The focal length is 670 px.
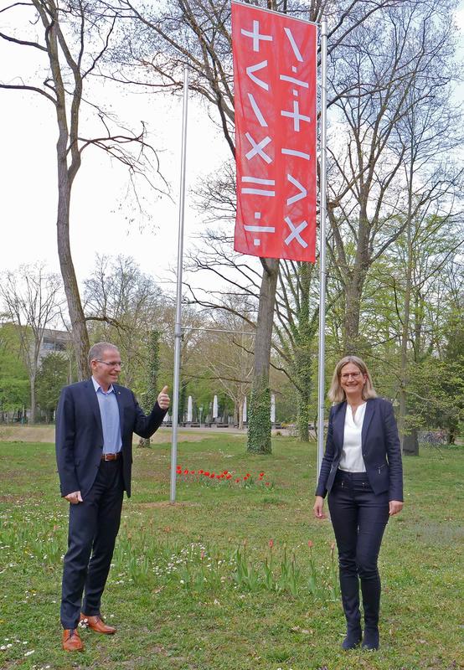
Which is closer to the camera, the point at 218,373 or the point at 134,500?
the point at 134,500

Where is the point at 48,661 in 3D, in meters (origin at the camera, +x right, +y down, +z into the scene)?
(-1.10, 1.97, 4.01)

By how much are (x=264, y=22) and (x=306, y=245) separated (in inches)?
123

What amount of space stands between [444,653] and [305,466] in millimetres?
14679

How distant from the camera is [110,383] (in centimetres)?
465

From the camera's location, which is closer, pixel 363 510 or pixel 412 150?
pixel 363 510

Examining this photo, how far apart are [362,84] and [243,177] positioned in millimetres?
13277

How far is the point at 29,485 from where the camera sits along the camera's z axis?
13312 mm

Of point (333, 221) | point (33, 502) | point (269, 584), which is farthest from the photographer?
point (333, 221)

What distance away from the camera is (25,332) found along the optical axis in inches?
1966

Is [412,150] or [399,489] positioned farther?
[412,150]

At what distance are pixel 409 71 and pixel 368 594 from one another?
19184mm

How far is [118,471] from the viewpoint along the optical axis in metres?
4.57

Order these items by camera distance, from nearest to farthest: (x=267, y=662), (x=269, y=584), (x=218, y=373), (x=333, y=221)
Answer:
(x=267, y=662) → (x=269, y=584) → (x=333, y=221) → (x=218, y=373)

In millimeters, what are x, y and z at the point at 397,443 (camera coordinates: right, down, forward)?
(1053, 690, 4238)

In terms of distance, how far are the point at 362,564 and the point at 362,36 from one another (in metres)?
18.9

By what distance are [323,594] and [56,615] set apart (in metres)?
2.05

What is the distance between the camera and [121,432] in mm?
4621

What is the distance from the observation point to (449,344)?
99.0ft

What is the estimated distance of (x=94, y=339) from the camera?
42938mm

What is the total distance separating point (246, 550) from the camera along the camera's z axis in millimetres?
7156

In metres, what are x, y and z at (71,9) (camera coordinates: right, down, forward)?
(-3.76, -7.62, 15.59)

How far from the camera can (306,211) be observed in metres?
9.22
